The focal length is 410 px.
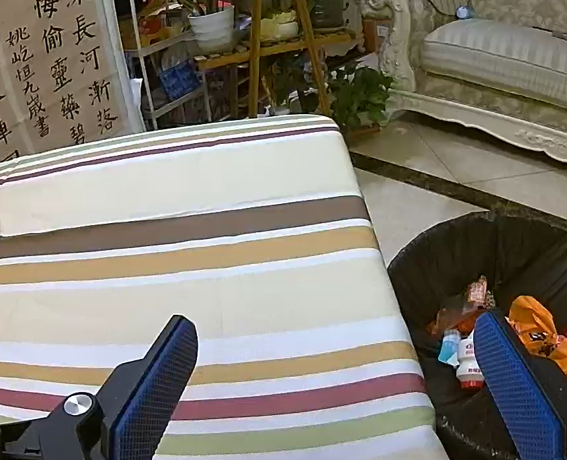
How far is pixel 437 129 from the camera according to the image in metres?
1.649

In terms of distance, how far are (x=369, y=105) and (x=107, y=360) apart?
4.375 ft

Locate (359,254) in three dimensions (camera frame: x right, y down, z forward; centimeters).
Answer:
(4.9, 1.6, 26.0)

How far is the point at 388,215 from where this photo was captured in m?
1.262

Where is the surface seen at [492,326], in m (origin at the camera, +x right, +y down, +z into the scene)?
(0.056, 0.027, 0.098)

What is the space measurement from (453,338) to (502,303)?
94mm

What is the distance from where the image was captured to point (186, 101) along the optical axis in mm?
1490

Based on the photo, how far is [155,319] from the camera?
0.788 ft

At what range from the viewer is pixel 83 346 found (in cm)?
22.7

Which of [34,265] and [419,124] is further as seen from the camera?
[419,124]

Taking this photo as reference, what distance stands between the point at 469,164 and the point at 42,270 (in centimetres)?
148.6

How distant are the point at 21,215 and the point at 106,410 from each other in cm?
36.3

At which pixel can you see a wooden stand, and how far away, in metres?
(275,33), 1.190 metres

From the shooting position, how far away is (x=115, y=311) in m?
0.247

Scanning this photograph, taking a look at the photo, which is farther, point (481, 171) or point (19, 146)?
point (481, 171)

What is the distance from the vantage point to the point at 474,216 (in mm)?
380

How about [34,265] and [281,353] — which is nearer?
[281,353]

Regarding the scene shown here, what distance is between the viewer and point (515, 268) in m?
0.393
